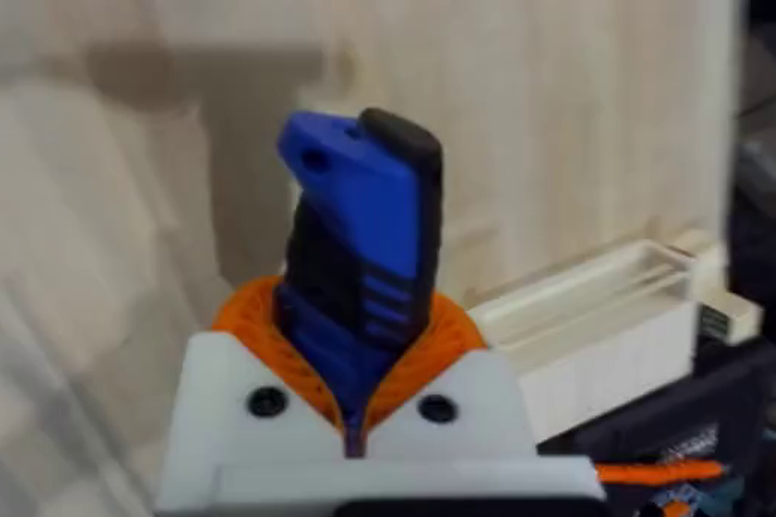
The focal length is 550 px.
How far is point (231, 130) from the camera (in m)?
0.316
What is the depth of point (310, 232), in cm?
16.1
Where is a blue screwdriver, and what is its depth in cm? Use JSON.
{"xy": [355, 256], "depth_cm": 15.5}
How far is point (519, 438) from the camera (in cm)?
13.8
